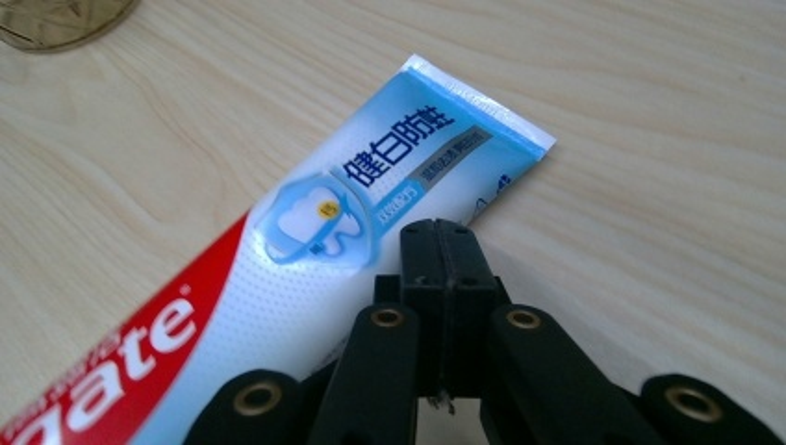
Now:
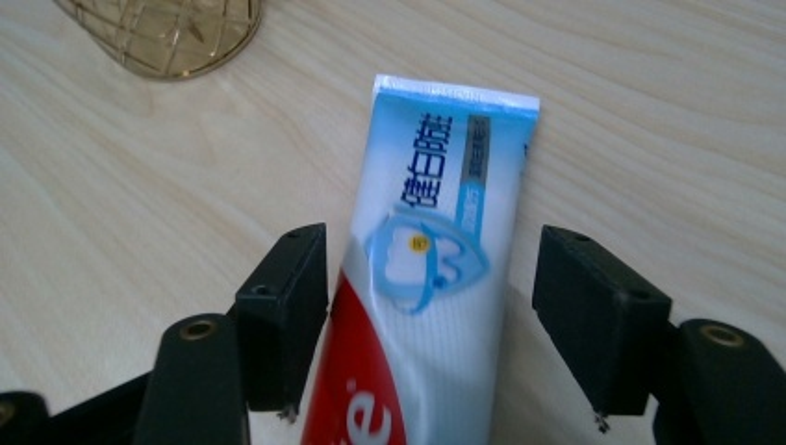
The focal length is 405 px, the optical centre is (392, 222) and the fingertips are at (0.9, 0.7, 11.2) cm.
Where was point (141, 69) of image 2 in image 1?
[16, 41]
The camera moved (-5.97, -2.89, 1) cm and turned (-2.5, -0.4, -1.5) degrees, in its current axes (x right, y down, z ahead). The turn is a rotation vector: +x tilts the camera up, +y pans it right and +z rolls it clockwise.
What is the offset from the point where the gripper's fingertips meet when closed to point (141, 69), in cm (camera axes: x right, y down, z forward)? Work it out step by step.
Match in image 1: (16, 41)
Lens distortion: small
Without the rotation = (16, 41) rotated by (2.5, 0.4, 1.5) degrees = (18, 11)
Shift in x = 18 - 141 = -123 px
Pixels from centre = 18 - 392 = -374 px
Depth = (focal length · move right - pixels from centre · move ahead) / shift = (405 · (-5.97) - (-374) · 1) / (-123) = (-2417.85 - (-374)) / (-123) = -2043.85 / (-123) = 16.6 cm
Right of the camera ≈ -10.4 cm
Down from the camera ≈ -6.4 cm
Offset = (right, down, depth) - fingertips = (-10.4, -6.4, 16.6) - (0.9, 0.7, 11.2) = (-11.3, -7.1, 5.4) cm
Would closing now pinch that exact spot? no
